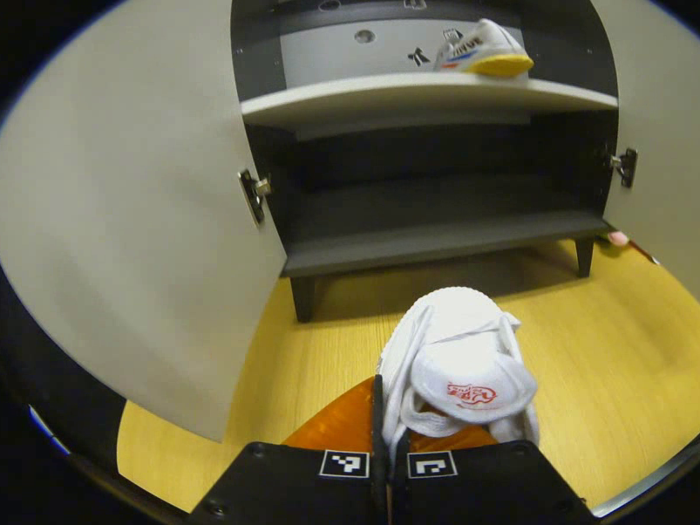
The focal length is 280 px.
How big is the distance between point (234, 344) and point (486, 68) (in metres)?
0.347

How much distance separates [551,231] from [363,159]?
1.139ft

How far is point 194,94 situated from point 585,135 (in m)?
0.469

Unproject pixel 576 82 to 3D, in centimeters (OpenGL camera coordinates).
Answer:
(31.9, 31.5, -22.2)

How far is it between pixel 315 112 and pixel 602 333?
48.6 centimetres

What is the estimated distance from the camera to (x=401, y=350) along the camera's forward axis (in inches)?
5.64

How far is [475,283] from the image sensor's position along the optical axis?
0.380 meters

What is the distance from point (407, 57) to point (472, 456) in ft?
1.822

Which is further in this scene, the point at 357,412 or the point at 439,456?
the point at 357,412

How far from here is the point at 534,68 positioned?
0.304 metres

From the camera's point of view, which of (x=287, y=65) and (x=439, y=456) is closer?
(x=439, y=456)

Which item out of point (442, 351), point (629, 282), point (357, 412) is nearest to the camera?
point (357, 412)

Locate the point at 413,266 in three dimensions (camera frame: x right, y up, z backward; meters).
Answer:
(0.105, -0.008, -0.452)

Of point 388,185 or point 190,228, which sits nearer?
point 190,228

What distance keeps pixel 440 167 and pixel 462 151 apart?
56 mm

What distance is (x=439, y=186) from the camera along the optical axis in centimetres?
42.6

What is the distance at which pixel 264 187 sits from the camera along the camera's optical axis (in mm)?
261

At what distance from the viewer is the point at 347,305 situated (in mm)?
411

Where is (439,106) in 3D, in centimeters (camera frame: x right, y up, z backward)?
(12.2, 26.4, -33.8)

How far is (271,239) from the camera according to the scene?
0.961 ft

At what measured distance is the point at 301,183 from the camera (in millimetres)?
466

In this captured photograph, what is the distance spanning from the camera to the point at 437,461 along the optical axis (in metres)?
0.060

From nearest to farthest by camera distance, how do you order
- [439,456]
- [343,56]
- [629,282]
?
[439,456] → [629,282] → [343,56]
